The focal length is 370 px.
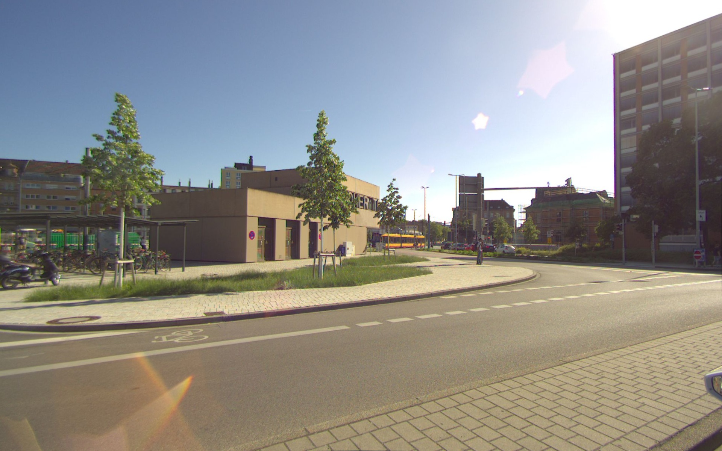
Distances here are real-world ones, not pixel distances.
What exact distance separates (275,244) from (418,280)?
50.7 feet

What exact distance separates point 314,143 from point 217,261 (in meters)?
12.5

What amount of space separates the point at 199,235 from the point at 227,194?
3510 millimetres

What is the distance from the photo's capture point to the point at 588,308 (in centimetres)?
771

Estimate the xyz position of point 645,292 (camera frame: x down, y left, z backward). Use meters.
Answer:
(1.67, -7.61, -9.99)

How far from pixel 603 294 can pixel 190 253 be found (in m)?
23.6

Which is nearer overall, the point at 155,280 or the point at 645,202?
the point at 155,280

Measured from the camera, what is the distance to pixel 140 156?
11.2 m

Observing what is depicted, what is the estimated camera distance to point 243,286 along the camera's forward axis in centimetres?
1140

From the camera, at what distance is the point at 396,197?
27.1 metres

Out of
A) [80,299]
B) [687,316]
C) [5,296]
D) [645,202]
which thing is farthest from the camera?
[645,202]

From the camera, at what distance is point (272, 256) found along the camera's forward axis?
25756mm

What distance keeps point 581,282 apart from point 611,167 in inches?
2976

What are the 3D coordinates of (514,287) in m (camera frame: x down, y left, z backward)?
(1.72, -4.52, -11.13)

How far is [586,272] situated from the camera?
54.4 feet

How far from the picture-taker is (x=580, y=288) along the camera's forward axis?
35.5 feet

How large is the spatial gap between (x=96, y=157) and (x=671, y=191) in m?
52.4

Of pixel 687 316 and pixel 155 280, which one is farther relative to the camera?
pixel 155 280

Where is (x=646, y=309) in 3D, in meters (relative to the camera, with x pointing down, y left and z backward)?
(1.61, -5.81, -7.61)

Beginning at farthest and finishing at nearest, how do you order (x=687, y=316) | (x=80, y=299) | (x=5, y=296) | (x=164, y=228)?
(x=164, y=228) > (x=5, y=296) > (x=80, y=299) > (x=687, y=316)

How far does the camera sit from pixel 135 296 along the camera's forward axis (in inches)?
375

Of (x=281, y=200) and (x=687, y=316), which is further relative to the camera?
(x=281, y=200)

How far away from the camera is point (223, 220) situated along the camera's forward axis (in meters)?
23.9
